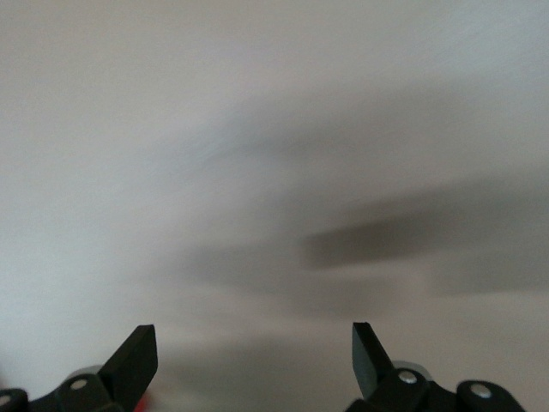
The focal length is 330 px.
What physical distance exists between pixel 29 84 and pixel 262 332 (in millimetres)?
254

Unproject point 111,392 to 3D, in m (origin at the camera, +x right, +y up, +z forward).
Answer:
(-0.055, -0.062, 0.111)

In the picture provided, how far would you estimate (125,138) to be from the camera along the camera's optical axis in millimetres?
230

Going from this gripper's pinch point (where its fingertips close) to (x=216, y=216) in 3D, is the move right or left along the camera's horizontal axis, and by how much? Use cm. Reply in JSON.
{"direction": "left", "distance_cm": 3.0}

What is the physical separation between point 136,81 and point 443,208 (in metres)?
0.197

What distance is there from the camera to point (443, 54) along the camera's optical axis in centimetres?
14.6

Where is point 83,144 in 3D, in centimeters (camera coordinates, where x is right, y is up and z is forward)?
(-14.4, 4.7, 24.6)

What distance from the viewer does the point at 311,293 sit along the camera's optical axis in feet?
0.707

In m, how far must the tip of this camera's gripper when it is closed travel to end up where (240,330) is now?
0.095

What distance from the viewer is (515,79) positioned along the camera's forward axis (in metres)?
0.140

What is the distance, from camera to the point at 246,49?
17.8 centimetres

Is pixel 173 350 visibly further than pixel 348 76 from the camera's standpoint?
Yes

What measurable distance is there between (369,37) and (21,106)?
0.265 metres

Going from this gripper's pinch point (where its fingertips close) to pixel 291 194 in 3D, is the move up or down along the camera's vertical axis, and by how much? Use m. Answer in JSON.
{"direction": "up", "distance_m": 0.067}

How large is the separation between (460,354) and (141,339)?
6.86 inches

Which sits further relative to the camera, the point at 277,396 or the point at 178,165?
the point at 277,396

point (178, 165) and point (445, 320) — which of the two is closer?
point (445, 320)

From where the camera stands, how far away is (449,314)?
18.5 centimetres

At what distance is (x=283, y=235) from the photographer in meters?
0.209

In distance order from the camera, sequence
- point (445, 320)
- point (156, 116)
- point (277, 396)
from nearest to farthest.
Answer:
point (445, 320) < point (156, 116) < point (277, 396)

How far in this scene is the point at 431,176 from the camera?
16.5 centimetres

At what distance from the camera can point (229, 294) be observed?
24.3 cm

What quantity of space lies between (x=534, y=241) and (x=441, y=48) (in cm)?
10.1

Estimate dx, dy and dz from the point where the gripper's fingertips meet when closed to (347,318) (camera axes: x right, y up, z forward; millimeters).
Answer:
(56, -11, 47)

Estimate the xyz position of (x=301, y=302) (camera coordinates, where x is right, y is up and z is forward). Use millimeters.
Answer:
(17, -63, 221)

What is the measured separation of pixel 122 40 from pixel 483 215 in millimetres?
230

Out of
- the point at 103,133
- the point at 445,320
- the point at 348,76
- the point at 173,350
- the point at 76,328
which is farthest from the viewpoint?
the point at 76,328
